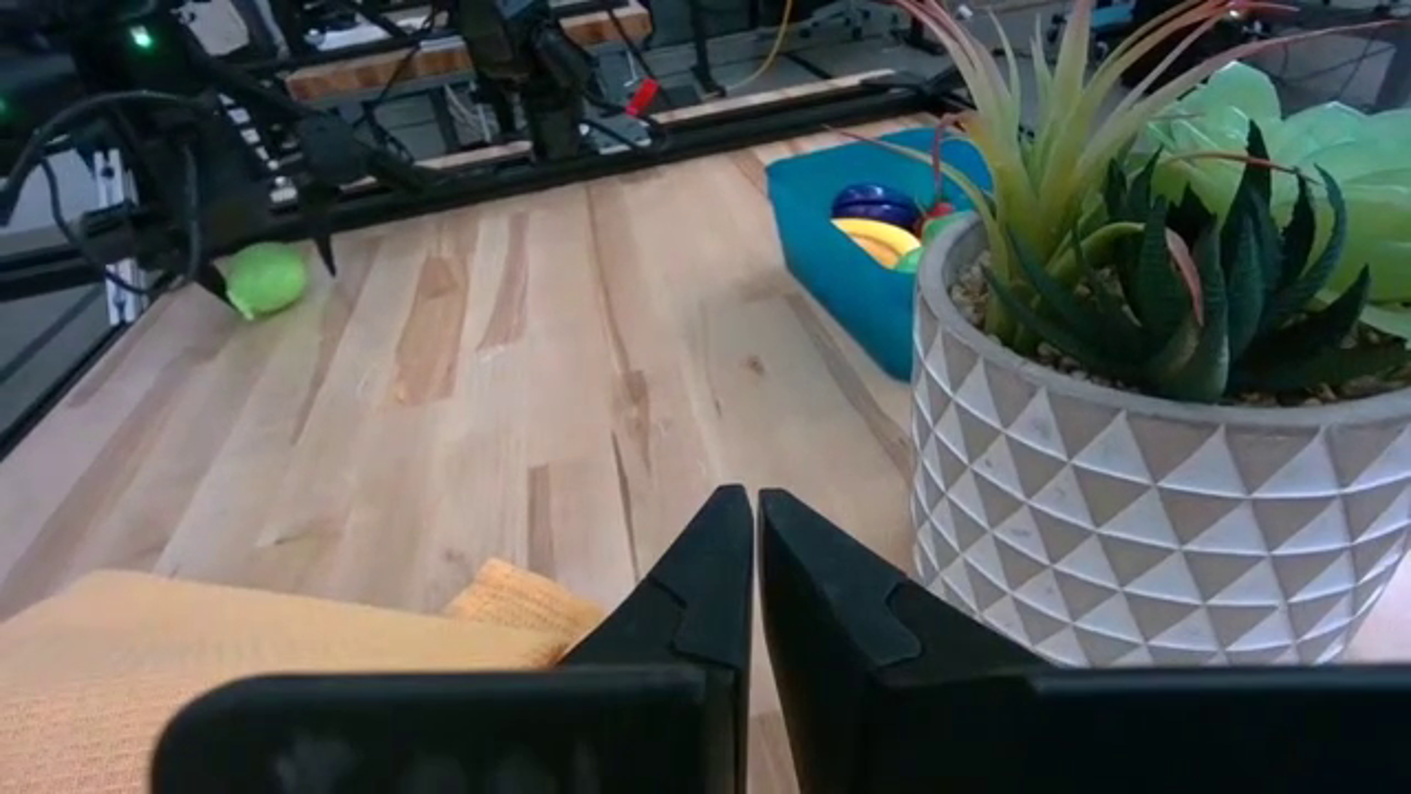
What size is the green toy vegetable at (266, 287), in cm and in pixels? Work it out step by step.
True size ≈ 5.5 cm
Edges: (266, 243), (266, 314)
Size in pixels = 314 - 243 = 71 px
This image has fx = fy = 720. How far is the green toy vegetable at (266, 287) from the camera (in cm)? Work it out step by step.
Distance = focal length × true size / size in pixels = 720 × 5.5 / 71 = 55.8 cm
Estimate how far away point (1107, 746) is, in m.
0.04
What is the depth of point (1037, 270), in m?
0.17
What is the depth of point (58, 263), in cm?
65.2
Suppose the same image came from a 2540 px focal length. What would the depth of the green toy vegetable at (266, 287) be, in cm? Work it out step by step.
Distance = focal length × true size / size in pixels = 2540 × 5.5 / 71 = 196.8 cm
